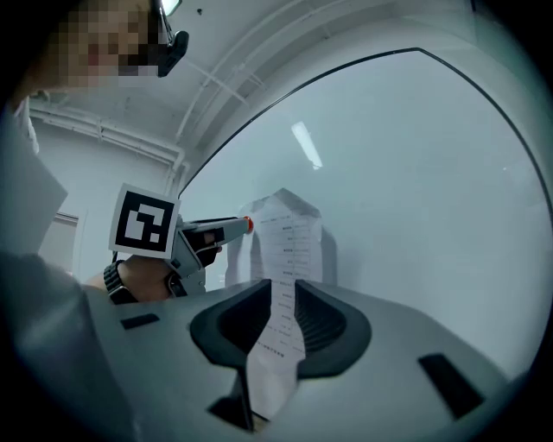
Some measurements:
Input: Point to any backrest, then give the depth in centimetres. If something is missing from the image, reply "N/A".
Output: N/A
